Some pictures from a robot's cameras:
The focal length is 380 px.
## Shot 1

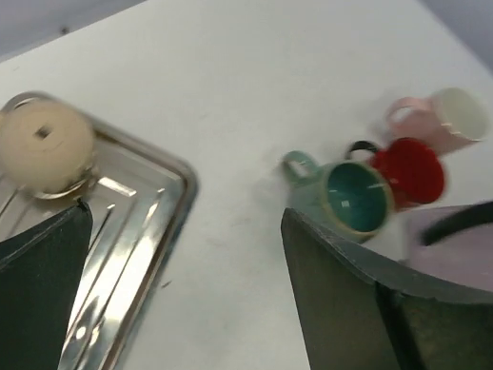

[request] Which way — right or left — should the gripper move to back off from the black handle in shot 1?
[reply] left
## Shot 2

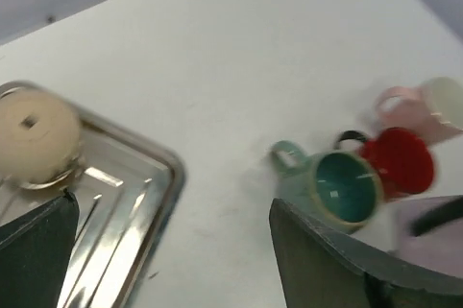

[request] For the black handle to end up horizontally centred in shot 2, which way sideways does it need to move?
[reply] left
